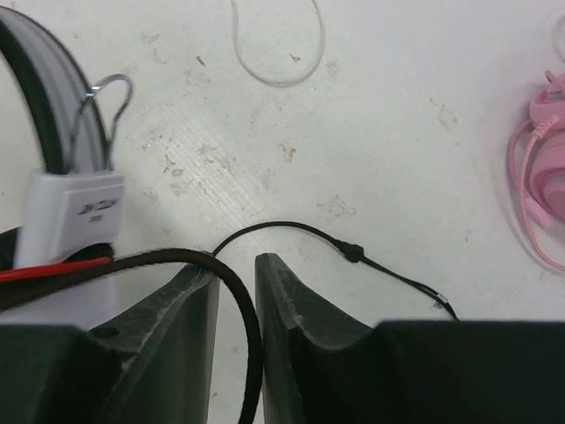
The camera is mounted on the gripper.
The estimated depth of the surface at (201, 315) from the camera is 11 cm.
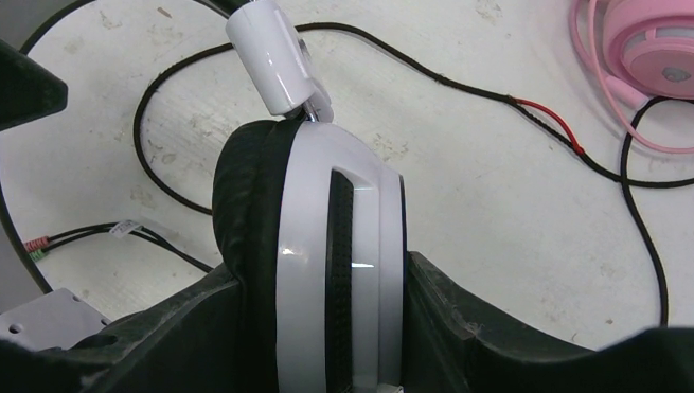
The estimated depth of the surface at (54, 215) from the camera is 31 cm.
